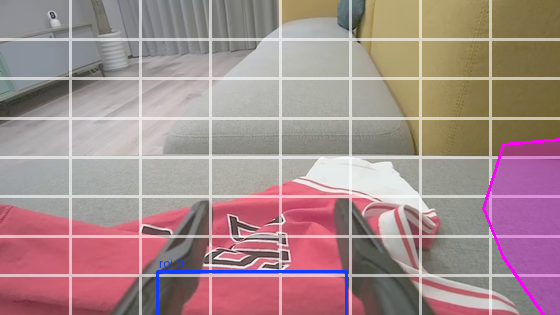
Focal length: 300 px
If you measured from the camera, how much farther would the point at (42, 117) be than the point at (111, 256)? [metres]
approx. 1.784 meters
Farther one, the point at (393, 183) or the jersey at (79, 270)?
the point at (393, 183)
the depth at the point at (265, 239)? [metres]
approx. 0.259 meters
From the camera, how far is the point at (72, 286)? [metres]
approx. 0.220 meters
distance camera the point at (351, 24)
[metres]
approx. 1.801 meters
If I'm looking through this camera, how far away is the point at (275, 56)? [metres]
approx. 1.245 meters
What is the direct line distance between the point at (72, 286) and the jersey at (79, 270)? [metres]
approx. 0.016 meters
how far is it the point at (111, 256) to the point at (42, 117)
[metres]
approx. 2.361 meters
